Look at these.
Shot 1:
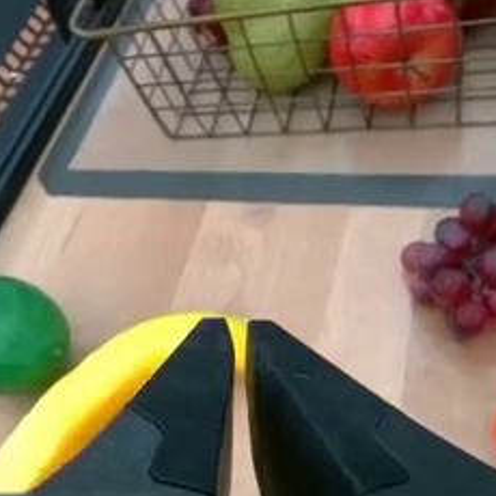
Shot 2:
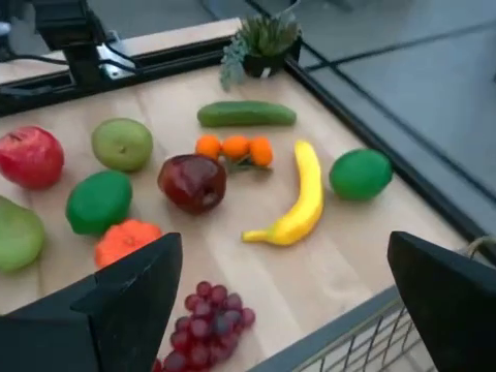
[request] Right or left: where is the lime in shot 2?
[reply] Right.
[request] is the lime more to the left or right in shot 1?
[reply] Left.
